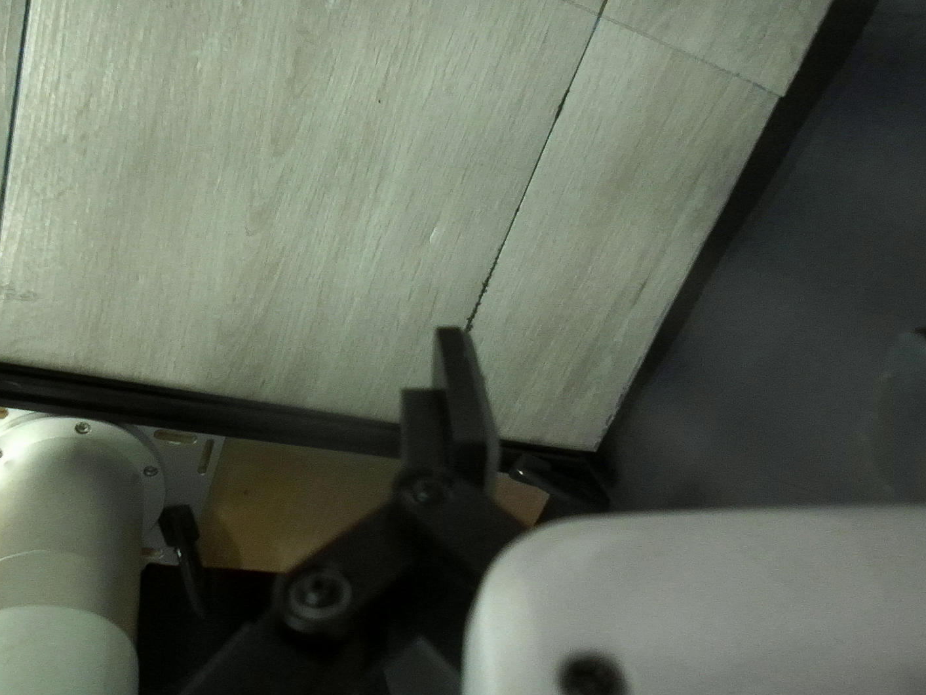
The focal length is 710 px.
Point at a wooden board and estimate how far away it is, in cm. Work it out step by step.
Position in the image: (274, 151)
Edge pixels: (13, 148), (512, 214)
Span in pixels = √((512 − 13)² + (214 − 148)²) = 503 px
Physical span ≈ 29.8 cm
Distance = focal length × physical span ÷ span in pixels = 710 × 29.8 ÷ 503 = 42.1 cm
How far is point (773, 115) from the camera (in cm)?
48.5
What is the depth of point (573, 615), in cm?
7.3
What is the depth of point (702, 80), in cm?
45.9
